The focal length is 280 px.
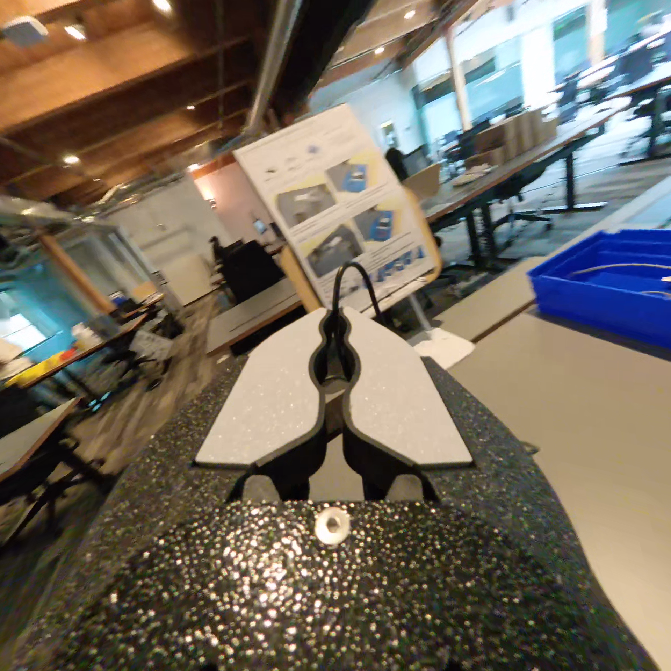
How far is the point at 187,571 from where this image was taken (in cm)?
4.4

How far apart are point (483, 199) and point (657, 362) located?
79.14 inches

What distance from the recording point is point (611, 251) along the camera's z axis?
62.8 centimetres

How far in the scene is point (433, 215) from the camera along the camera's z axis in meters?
1.915

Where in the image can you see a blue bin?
(614, 287)

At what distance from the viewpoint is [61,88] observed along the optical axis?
3.038 meters

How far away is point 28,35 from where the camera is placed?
2106 millimetres

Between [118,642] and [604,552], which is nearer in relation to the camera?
[118,642]

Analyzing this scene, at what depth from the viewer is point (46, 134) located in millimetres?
3671

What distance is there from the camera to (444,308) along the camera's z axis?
2.318m

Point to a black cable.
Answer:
[336,292]

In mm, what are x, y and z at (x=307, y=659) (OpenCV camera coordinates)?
(-4, 43, 37)

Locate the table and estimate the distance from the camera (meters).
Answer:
(567, 417), 0.430 meters

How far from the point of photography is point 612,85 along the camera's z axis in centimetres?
439.2

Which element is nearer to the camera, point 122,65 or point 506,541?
point 506,541

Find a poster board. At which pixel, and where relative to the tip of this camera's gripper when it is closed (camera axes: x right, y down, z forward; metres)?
(338, 202), offset (0.007, -0.279, 0.468)

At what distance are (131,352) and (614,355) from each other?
15.758 ft

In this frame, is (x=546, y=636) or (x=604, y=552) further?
(x=604, y=552)

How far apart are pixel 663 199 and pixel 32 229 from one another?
7441mm

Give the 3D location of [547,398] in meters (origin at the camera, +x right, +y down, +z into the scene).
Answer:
(0.353, 0.105, 0.468)

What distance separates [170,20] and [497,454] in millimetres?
5097
